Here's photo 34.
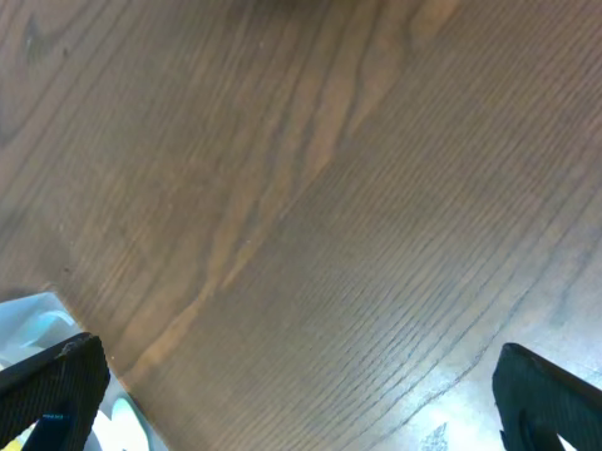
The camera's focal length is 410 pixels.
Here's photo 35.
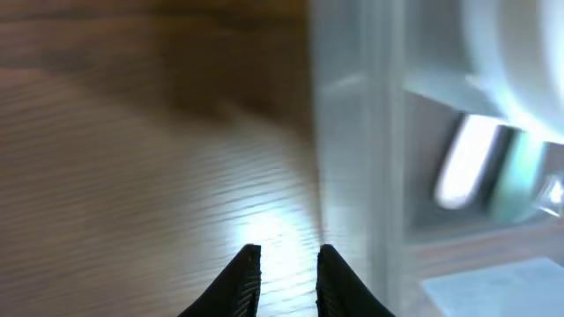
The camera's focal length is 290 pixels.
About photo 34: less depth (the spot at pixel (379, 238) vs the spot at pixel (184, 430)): the spot at pixel (379, 238)
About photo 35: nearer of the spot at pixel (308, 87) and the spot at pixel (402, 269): the spot at pixel (308, 87)
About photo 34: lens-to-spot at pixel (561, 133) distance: 24 cm
